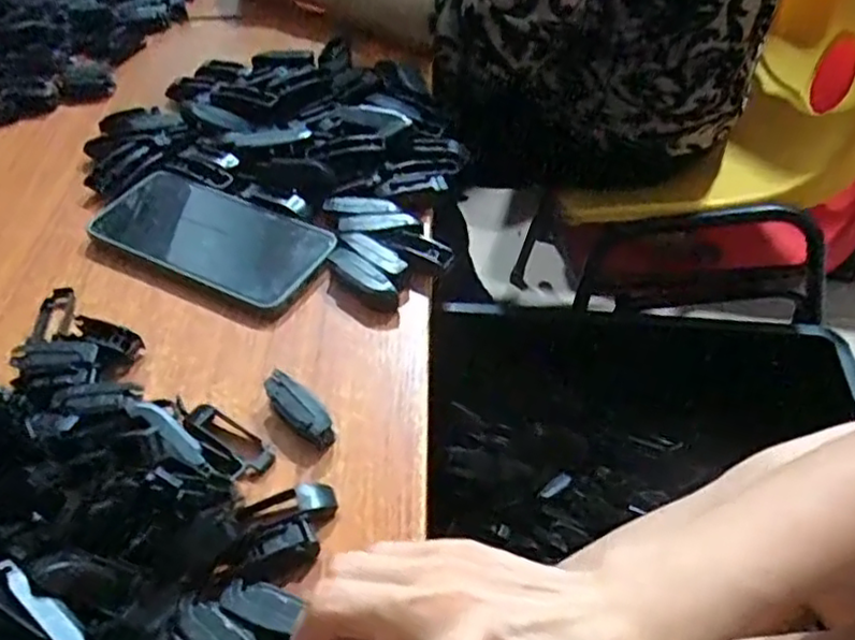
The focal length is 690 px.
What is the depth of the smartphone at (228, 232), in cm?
46.9
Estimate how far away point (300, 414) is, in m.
0.36
